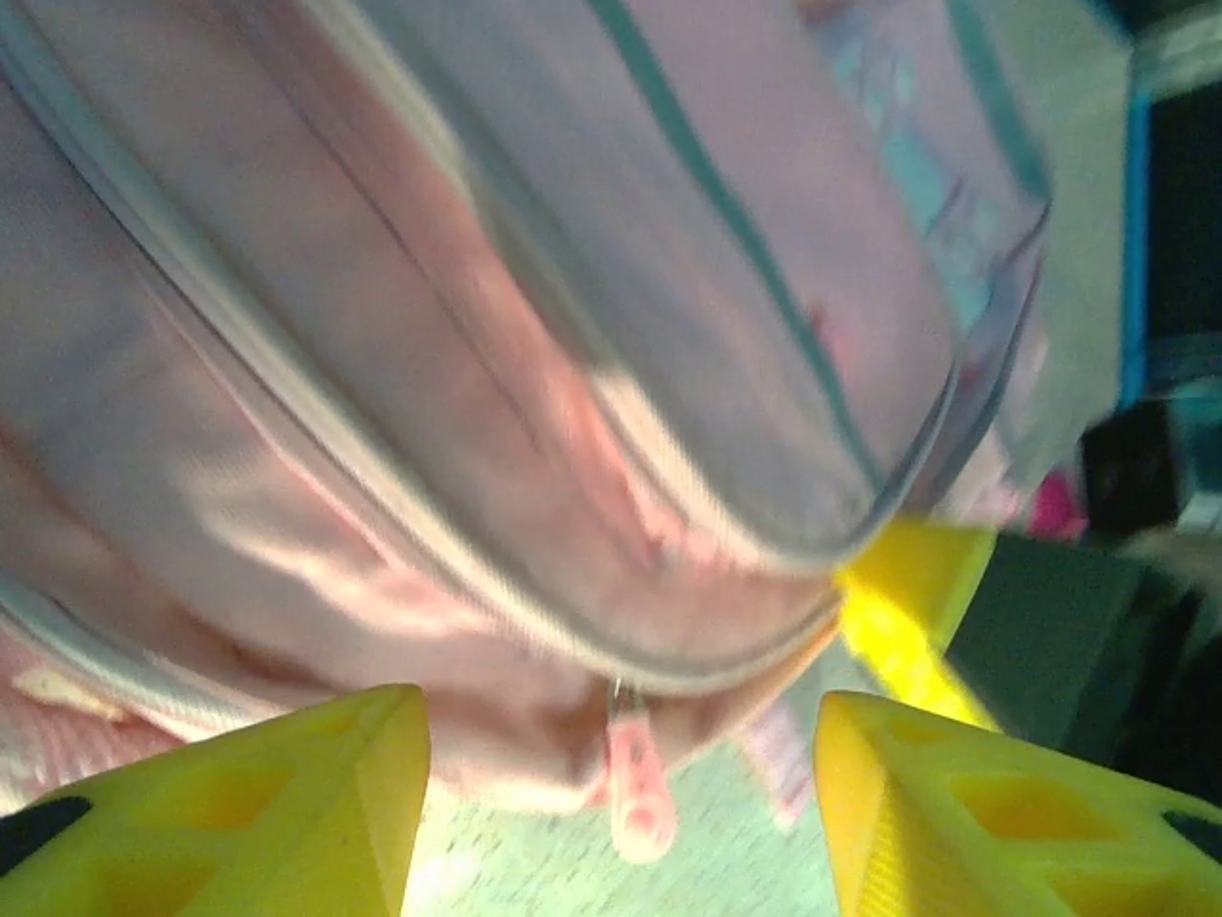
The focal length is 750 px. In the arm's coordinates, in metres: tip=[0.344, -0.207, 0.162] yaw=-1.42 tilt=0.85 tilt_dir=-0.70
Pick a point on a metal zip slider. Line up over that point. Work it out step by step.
Metal zip slider: pixel (642, 803)
Spot straight below the gripper: (394, 643)
Offset right in the picture ≈ 0.050 m
Offset up in the picture ≈ -0.038 m
Picture right, in the arm's axes = (cos(yaw), sin(yaw)) = (cos(-1.42), sin(-1.42)) = (0.150, -0.989)
Picture up, in the arm's axes = (-sin(yaw), cos(yaw)) = (0.989, 0.150)
Move = offset right × picture right + offset up × picture up = 0.050 × (0.150, -0.989) + (-0.038) × (0.989, 0.150) = (-0.030, -0.055) m
Goal = tip + move = (0.344, -0.207) + (-0.030, -0.055) = (0.314, -0.262) m
Length of the move = √((-0.030)² + (-0.055)²) = 0.063 m
Lined up already (within 0.02 m)? 0.063 ≥ 0.02, so no
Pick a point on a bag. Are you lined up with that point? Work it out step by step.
Bag: pixel (646, 228)
Spot straight below the gripper: (394, 643)
Offset right in the picture ≈ 0.035 m
Offset up in the picture ≈ 0.081 m
Picture right, in the arm's axes = (cos(yaw), sin(yaw)) = (cos(-1.42), sin(-1.42)) = (0.150, -0.989)
Picture up, in the arm's axes = (-sin(yaw), cos(yaw)) = (0.989, 0.150)
Move = offset right × picture right + offset up × picture up = 0.035 × (0.150, -0.989) + 0.081 × (0.989, 0.150) = (0.085, -0.022) m
Goal = tip + move = (0.344, -0.207) + (0.085, -0.022) = (0.429, -0.229) m
Length of the move = √(0.085² + (-0.022)²) = 0.088 m
Lined up (within 0.02 m)? 0.088 ≥ 0.02, so no
